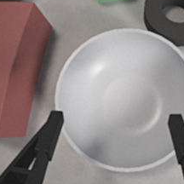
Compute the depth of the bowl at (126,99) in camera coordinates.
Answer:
19.4 centimeters.
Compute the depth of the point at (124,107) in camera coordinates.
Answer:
19.4 centimeters.
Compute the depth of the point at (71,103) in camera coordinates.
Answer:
18.8 centimeters.
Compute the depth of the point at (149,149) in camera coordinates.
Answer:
17.2 centimeters.
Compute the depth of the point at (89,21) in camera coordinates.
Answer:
21.9 centimeters.
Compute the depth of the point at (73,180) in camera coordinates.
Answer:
19.5 centimeters.
